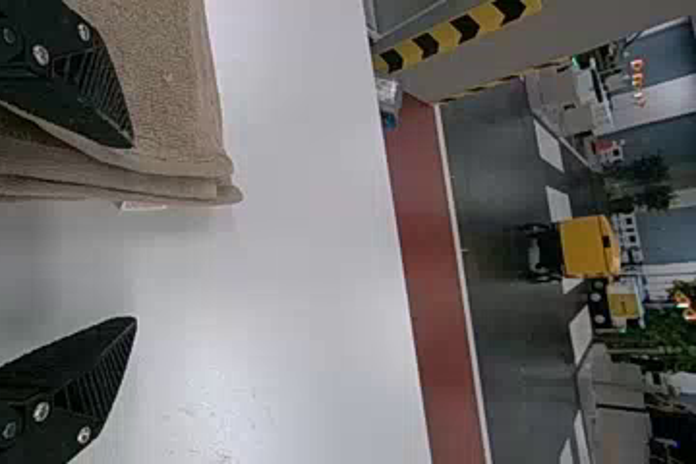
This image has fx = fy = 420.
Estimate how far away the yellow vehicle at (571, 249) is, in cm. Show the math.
Actual span ≈ 53.2 cm
Endpoints: (568, 221), (575, 277)
Apparent span = √((575 - 568)² + (277 - 221)²) = 56 px
Depth = focal length × actual span / apparent span = 420 × 53.2 / 56 = 399.0 cm
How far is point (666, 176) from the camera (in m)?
11.786
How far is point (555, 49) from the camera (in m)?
2.170
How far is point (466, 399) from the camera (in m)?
2.635
